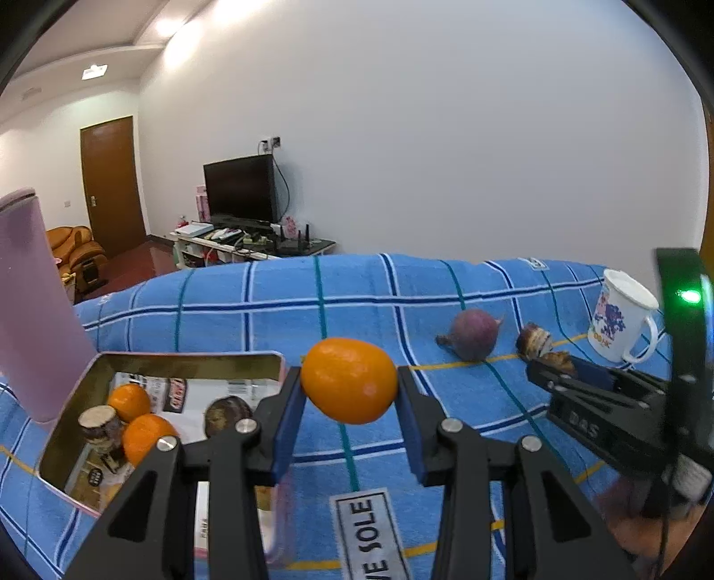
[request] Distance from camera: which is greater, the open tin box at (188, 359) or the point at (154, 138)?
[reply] The point at (154, 138) is deeper.
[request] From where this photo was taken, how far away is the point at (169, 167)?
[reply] Depth: 226.6 centimeters.
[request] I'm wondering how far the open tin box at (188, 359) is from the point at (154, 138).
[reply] It's about 370.5 centimeters.
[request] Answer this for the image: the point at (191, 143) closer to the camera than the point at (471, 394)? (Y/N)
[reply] N.
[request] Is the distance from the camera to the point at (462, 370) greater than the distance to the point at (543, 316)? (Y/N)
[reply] N.
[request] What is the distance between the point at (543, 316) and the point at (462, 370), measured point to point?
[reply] The distance is about 16.1 centimeters.
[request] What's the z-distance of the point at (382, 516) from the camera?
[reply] Close to 13.0 centimeters.
